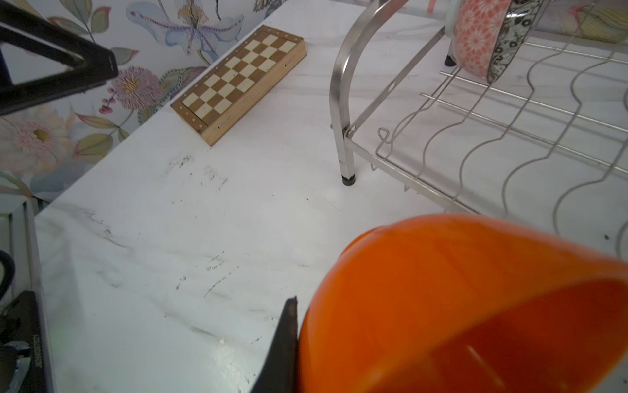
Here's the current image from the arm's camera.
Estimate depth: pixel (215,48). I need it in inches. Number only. 21.3
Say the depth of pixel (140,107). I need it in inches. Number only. 19.3
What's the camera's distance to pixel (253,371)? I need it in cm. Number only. 20.7
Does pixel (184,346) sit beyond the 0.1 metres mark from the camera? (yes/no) yes
